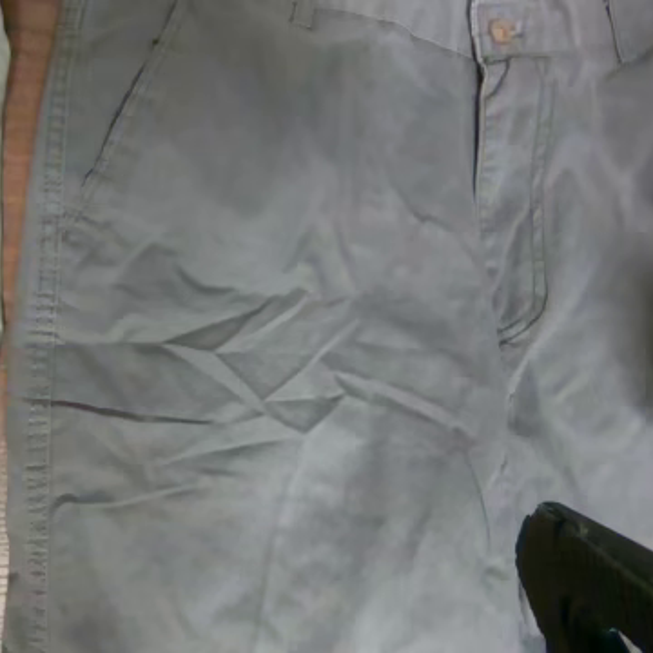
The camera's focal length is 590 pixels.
### Along the gripper's forward direction, how far do the fingertips have left to the cloth at (418, 263), in cm?
26.0 centimetres

### In this picture, the cloth at (418, 263) is left of the gripper or right?
right

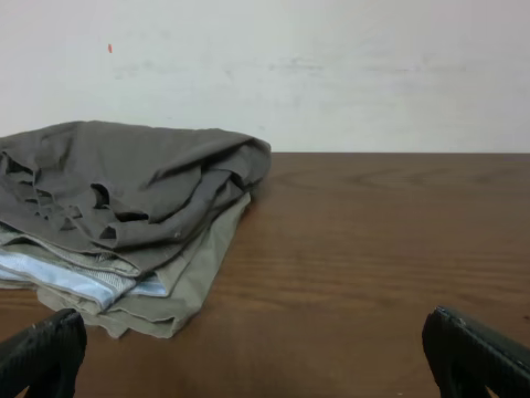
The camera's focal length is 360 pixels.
### Along the gripper's forward direction, how far do the fingertips have left to the grey cloth at (113, 188), in cm?
20.6 centimetres

### In this picture, the grey cloth at (113, 188) is left of the gripper or right?
left

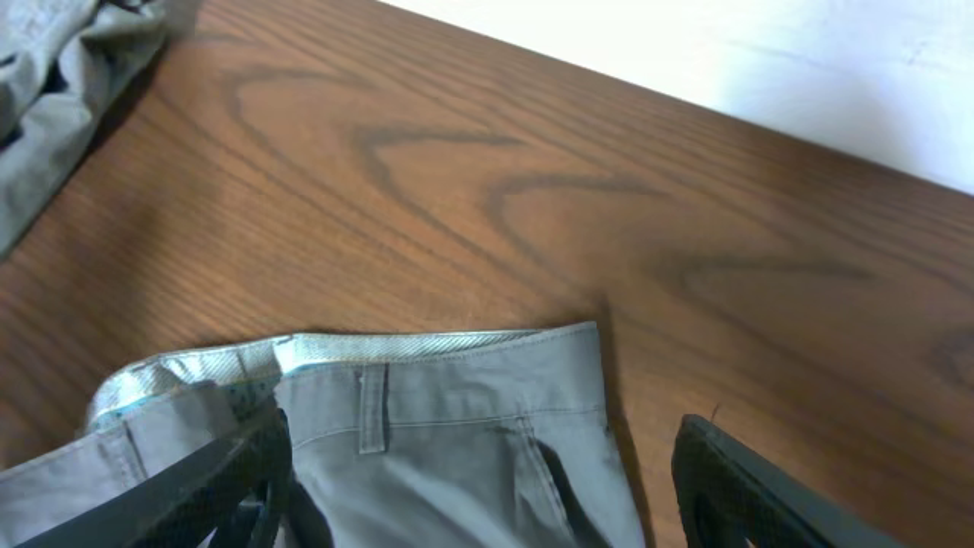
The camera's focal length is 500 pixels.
### Along the gripper's forward direction, how far do the fingertips have left to the grey cloth at (79, 44), in cm?
25.5 centimetres

### In this picture, the grey cloth at (79, 44) is left of the gripper or right?
left

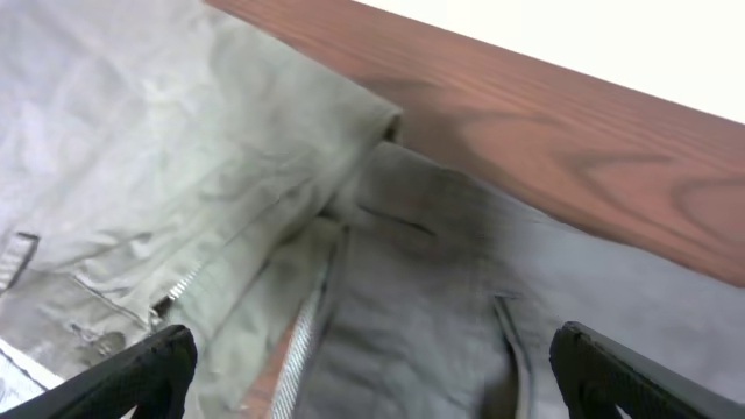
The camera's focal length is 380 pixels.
### Along the gripper's forward direction, how far do the fingertips have left to the cloth at (187, 137), in cm?
15.3 centimetres

### In this picture, the cloth at (187, 137) is left of the gripper or right?
left

